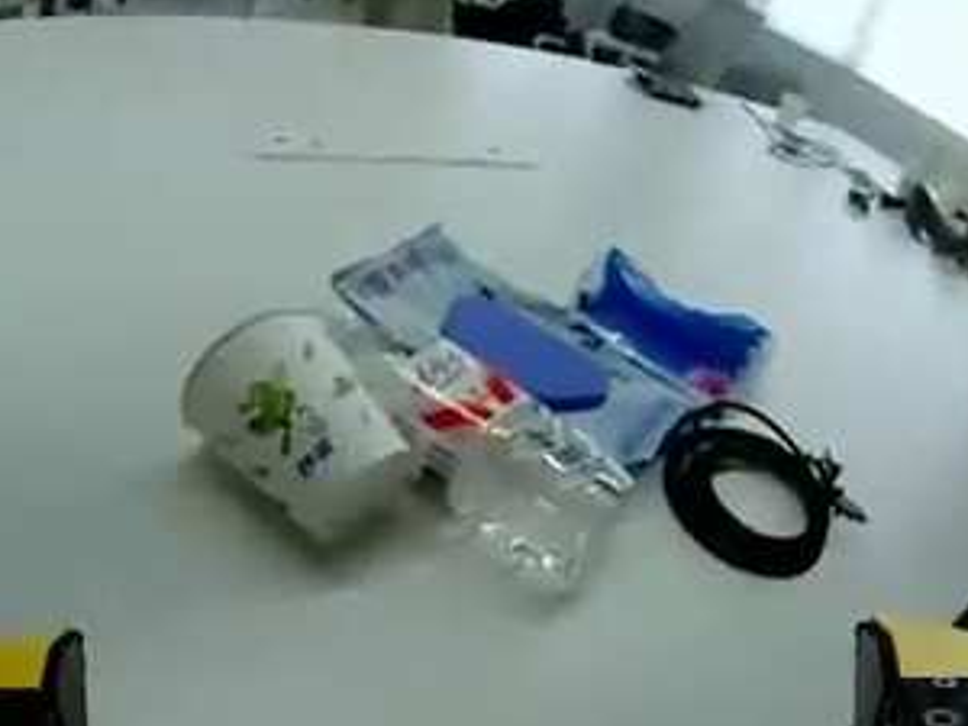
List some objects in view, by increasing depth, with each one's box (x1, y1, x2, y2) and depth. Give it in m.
- white paper cup: [181, 313, 416, 542], 0.257 m
- clear plastic bag: [336, 319, 632, 603], 0.279 m
- black coiled cable: [661, 400, 865, 578], 0.382 m
- blue plastic packet: [574, 248, 771, 400], 0.443 m

